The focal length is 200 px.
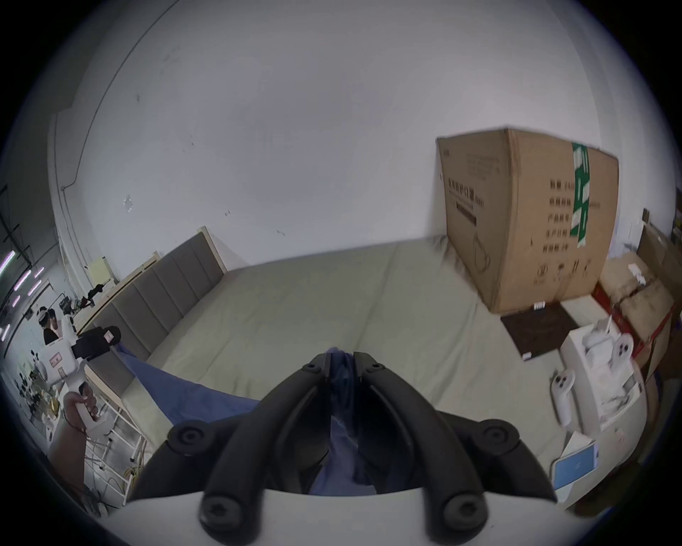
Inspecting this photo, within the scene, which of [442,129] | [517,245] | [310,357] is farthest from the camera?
[442,129]

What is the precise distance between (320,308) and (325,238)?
527 mm

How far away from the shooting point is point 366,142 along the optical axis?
82.9 centimetres

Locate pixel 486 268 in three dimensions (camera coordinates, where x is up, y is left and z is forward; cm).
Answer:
(1.5, -45.7, 52.6)

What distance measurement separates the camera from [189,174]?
101.9cm

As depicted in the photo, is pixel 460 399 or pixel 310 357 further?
pixel 310 357

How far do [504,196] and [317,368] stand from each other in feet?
1.743

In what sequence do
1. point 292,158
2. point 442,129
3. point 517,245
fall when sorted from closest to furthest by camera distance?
point 517,245 → point 442,129 → point 292,158

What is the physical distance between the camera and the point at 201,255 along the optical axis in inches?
46.03

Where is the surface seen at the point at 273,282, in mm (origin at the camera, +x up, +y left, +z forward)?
(-45, 351, 1016)

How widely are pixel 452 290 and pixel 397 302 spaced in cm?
20.4

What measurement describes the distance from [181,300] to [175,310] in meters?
0.077

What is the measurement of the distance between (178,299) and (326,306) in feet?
3.106

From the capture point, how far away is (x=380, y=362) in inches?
18.98

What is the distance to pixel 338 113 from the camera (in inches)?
30.19

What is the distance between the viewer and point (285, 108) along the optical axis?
77.2 cm

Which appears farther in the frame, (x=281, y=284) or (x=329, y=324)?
(x=281, y=284)

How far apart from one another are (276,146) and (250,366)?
102.1 cm

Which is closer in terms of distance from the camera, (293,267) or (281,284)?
(281,284)

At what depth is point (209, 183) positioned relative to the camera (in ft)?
3.428

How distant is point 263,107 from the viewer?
77.2cm

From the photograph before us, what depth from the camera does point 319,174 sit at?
0.953 meters

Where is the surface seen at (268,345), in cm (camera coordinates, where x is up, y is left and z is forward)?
(-24.4, 24.5, 62.5)
